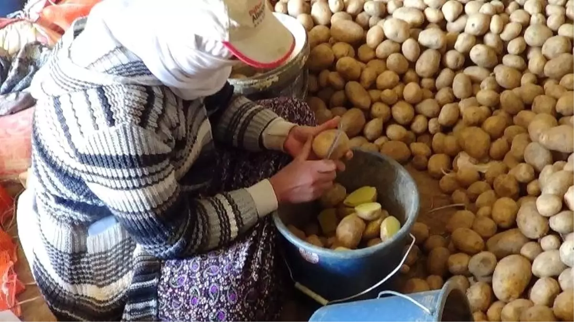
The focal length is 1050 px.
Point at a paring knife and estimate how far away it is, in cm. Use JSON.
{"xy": [335, 140], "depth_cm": 201.8}
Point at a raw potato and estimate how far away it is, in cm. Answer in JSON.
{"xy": [511, 277], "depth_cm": 201.7}
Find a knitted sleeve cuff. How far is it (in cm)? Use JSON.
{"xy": [263, 197], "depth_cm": 195.7}
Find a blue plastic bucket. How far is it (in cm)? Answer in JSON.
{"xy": [402, 307], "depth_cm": 179.1}
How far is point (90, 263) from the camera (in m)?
1.951
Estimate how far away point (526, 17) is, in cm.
247.5
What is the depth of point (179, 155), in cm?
190.1
